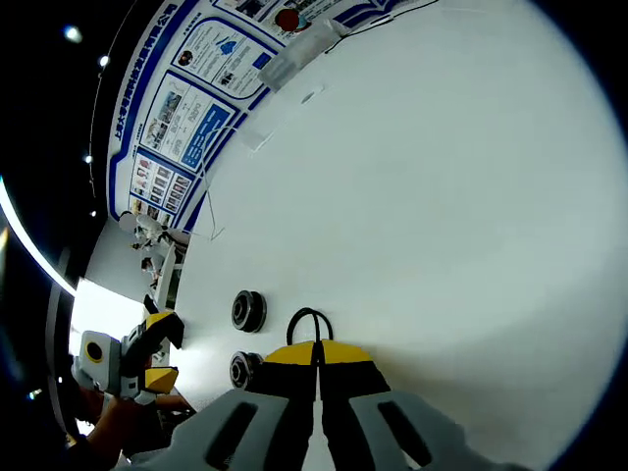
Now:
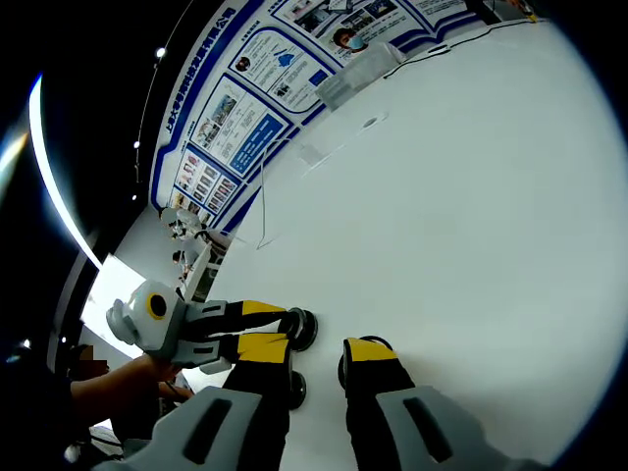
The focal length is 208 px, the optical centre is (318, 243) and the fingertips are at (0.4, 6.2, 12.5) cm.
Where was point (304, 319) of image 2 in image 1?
[251, 300]
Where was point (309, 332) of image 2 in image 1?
[258, 312]
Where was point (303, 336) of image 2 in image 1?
[252, 316]
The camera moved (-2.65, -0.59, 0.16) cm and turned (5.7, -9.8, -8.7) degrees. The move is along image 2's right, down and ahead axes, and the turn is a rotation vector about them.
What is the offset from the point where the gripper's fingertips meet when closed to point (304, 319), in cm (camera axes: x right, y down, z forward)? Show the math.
Same point in image 1: (251, 300)
Lens distortion: too large to triangulate
Depth ≈ 18.2 cm
Right of the camera ≈ -1.2 cm
Down from the camera ≈ 7.0 cm
From the fingertips = (right, down, depth) - fingertips = (-1.2, 7.0, 18.2) - (0.4, 6.2, 12.5) = (-1.6, 0.8, 5.7) cm
Is that point where the fingertips would close? no
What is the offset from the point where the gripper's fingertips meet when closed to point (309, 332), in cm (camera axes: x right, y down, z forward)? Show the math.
Same point in image 1: (258, 312)
Lens distortion: too large to triangulate
Depth ≈ 17.8 cm
Right of the camera ≈ -0.8 cm
Down from the camera ≈ 8.1 cm
From the fingertips = (right, down, depth) - fingertips = (-0.8, 8.1, 17.8) - (0.4, 6.2, 12.5) = (-1.2, 1.9, 5.3) cm
Is that point where the fingertips would close? no
